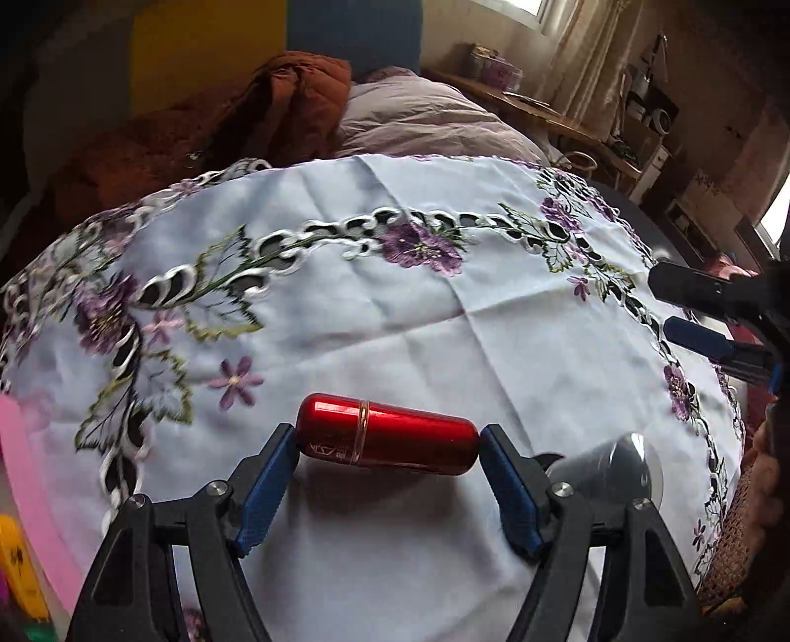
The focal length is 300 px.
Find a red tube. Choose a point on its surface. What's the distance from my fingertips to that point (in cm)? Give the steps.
Where the fingertips would meet: at (387, 424), depth ≈ 13.1 cm
Red tube: at (335, 428), depth ≈ 10.4 cm
Ahead = object depth - fingertip depth = 10.4 - 13.1 = -2.7 cm
Right of the fingertips ≈ -1.8 cm
Down from the fingertips ≈ -0.5 cm
Straight-line distance = √(ahead² + right² + down²) = √((-2.7)² + (-1.8)² + (-0.5)²) = 3.3 cm
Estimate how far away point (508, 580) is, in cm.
10.6
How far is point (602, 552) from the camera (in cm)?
11.4
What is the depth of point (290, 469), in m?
0.102
